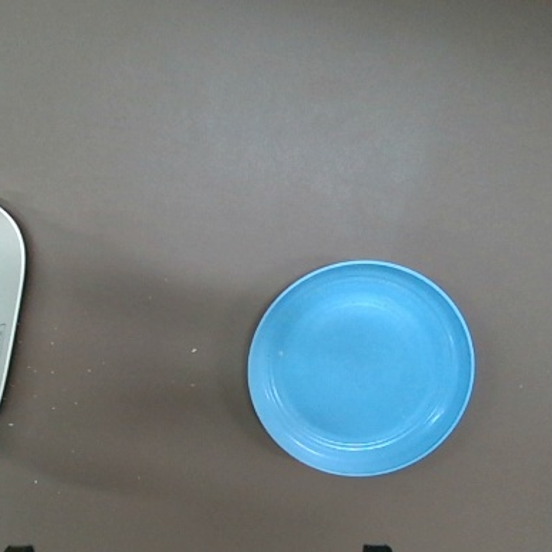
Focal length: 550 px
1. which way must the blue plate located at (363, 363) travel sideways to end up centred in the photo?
left
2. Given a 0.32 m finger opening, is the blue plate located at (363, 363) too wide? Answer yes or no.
No
